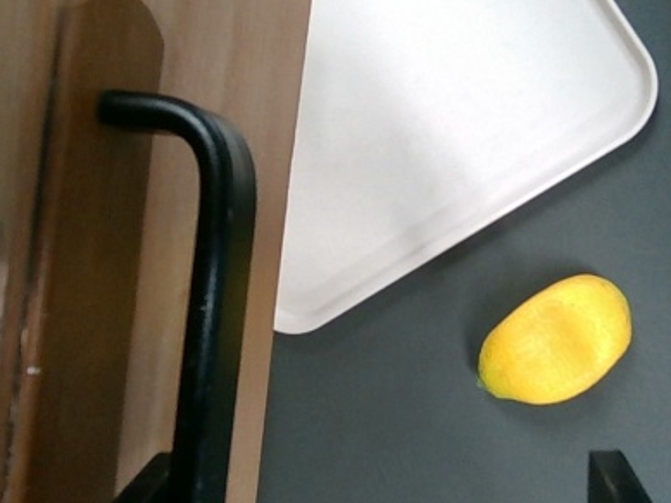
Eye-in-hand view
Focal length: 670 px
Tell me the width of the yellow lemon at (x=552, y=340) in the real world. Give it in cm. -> 5.3 cm
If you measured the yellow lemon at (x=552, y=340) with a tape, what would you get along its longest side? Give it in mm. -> 83 mm
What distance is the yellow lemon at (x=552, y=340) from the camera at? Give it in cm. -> 33.0 cm
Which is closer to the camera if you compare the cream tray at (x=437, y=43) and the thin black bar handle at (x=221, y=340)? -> The thin black bar handle
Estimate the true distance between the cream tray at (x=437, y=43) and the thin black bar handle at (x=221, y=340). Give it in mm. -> 293 mm
